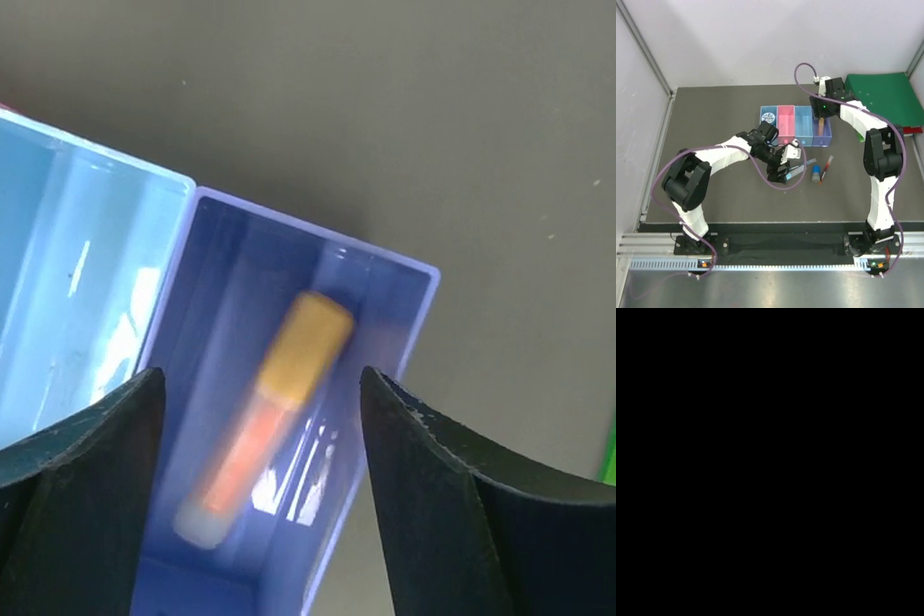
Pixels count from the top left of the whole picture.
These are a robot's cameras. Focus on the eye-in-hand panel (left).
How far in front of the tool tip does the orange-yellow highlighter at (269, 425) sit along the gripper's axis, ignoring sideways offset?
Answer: 0.018 m
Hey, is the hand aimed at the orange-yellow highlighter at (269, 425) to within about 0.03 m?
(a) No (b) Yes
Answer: (a) No
